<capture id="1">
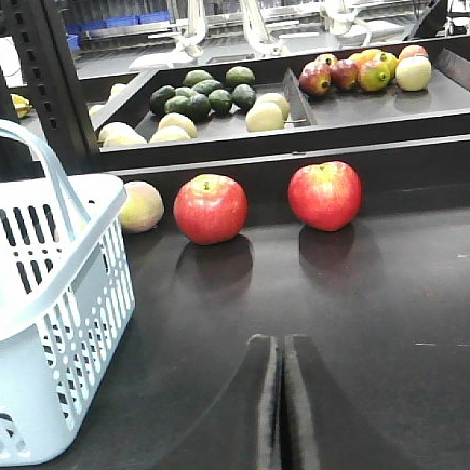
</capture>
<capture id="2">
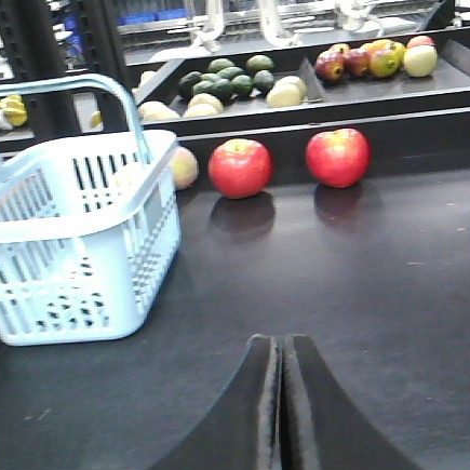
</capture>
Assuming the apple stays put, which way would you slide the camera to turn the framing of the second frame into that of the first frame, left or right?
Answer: right
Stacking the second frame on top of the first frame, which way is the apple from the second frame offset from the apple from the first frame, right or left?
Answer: right
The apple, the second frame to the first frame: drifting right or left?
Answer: left
